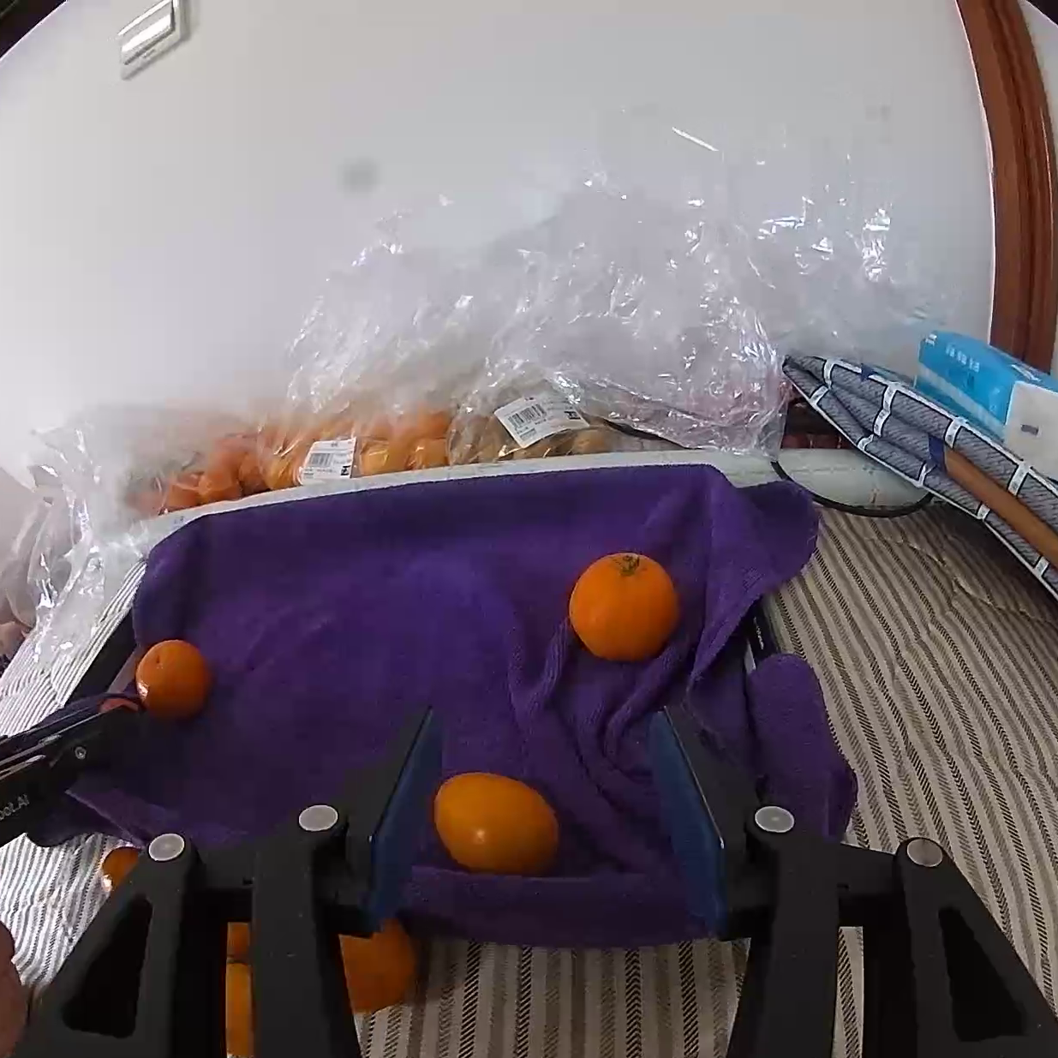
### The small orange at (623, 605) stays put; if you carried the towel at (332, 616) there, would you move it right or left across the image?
Right.

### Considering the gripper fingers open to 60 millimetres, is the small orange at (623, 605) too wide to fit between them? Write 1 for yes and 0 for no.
0

